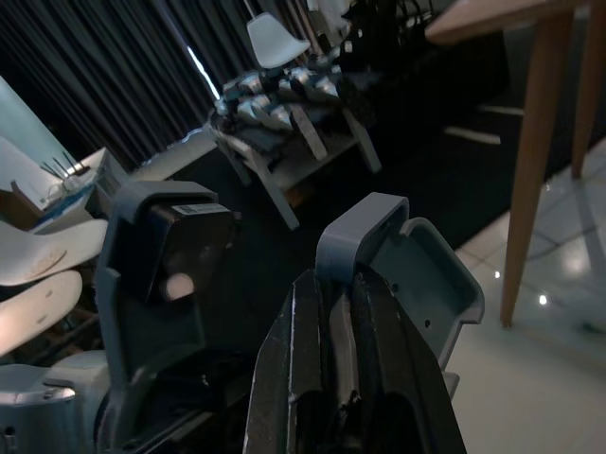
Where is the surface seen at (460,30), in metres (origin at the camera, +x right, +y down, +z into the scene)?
(0.247, -0.291, 0.593)

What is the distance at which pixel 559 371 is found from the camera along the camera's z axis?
84.3 cm

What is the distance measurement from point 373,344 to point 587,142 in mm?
1252

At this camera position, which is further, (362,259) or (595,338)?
(595,338)

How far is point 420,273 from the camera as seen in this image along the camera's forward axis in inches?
5.67

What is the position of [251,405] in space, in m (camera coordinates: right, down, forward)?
(-0.008, 0.032, 0.066)

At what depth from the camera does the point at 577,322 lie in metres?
0.890

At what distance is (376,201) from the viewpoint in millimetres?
134

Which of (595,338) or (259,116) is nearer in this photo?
(595,338)

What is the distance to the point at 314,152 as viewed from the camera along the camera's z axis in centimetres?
129.4

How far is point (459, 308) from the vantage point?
0.164 m

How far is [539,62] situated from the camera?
0.630 m

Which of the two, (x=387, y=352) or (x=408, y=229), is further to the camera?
(x=408, y=229)

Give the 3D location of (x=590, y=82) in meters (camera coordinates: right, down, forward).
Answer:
(0.710, -0.335, 0.942)

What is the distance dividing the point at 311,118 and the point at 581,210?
2.836 feet

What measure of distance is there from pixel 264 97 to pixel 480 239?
0.927 meters

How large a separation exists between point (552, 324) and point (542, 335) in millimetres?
36

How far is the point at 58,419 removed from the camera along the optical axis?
0.607 feet

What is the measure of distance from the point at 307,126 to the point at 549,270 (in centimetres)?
81.3

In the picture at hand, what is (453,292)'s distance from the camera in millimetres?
158

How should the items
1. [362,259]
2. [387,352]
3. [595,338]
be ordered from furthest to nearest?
[595,338]
[362,259]
[387,352]

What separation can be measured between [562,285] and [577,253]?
4.36 inches

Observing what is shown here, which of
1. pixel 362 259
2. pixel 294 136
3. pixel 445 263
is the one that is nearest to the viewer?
pixel 362 259
